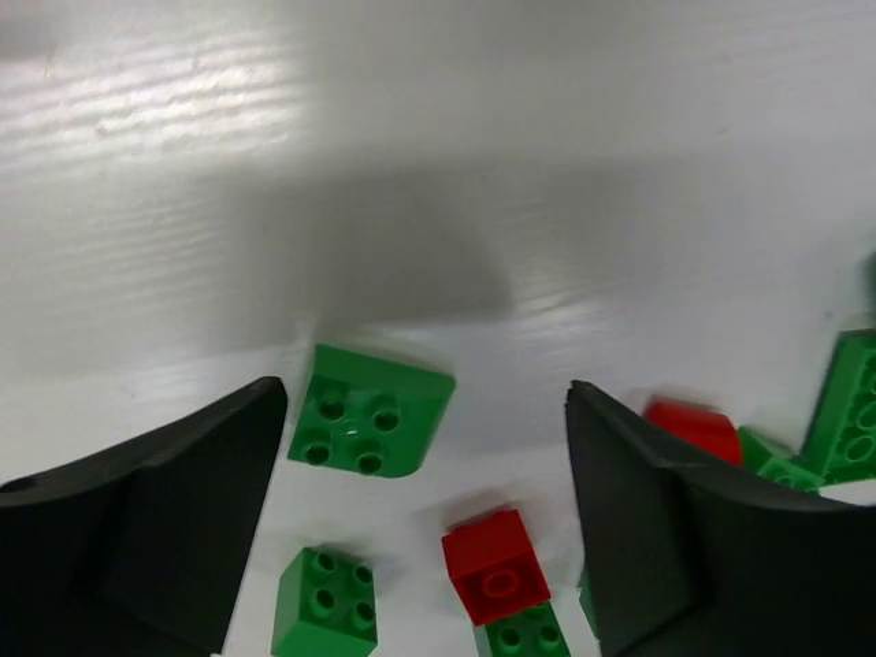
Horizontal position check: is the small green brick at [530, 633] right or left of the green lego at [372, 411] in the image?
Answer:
right
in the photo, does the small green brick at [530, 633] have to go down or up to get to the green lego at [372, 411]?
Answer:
up
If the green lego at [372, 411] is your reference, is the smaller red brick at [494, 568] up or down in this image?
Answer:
down
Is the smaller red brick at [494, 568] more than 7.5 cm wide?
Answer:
no
